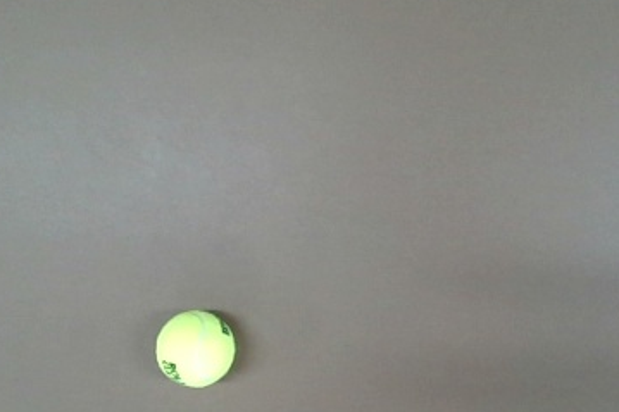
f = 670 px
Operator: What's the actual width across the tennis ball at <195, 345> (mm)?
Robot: 67mm
